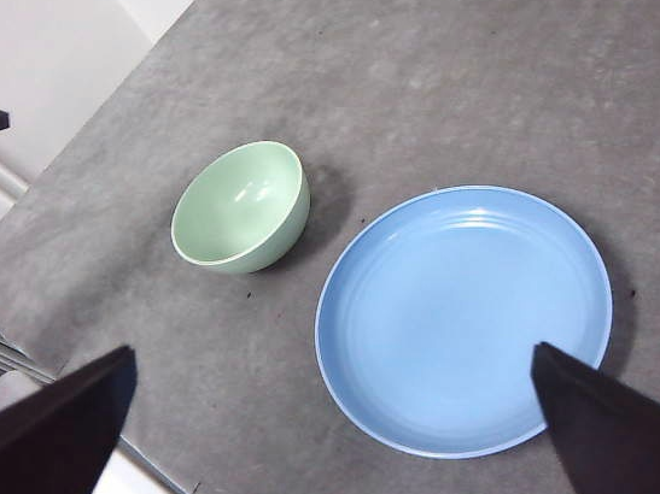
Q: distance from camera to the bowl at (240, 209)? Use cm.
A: 55.1 cm
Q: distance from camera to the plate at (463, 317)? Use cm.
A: 38.2 cm
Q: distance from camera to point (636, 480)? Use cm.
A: 8.8 cm
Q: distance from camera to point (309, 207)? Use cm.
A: 51.1 cm
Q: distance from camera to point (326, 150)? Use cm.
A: 54.8 cm
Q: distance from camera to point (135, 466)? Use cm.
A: 44.0 cm
